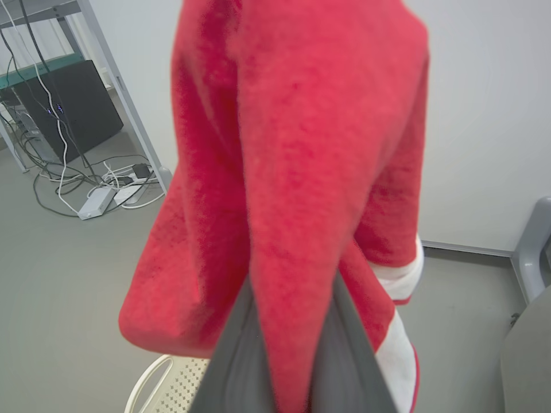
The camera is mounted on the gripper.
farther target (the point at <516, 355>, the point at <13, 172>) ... The point at <13, 172>
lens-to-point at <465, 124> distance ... 0.479m
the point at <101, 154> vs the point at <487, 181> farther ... The point at <101, 154>
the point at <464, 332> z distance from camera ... 0.564m
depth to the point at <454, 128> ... 0.491m
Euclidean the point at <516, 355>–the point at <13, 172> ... 2.410m
